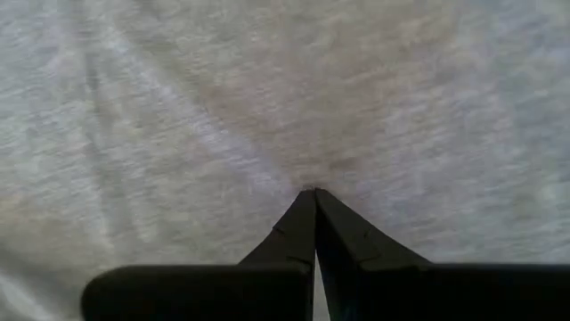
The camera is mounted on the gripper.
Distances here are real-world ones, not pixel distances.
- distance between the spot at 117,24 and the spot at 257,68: 2.6 in
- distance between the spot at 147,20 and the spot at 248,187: 3.3 in
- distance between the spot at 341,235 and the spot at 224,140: 2.6 in
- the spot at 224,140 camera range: 4.6 in
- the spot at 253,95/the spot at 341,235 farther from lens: the spot at 253,95
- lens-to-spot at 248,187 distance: 4.5 in
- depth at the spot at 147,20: 4.8 in
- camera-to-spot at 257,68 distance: 4.5 in
